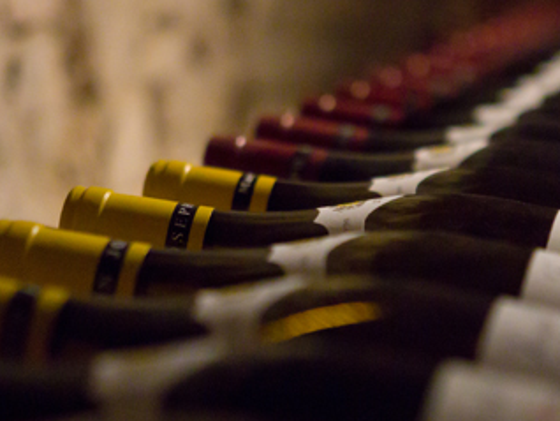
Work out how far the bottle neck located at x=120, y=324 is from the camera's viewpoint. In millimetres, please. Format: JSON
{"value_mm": 320}
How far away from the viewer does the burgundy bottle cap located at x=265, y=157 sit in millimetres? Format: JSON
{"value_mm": 472}
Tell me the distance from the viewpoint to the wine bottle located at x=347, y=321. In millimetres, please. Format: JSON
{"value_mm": 315}
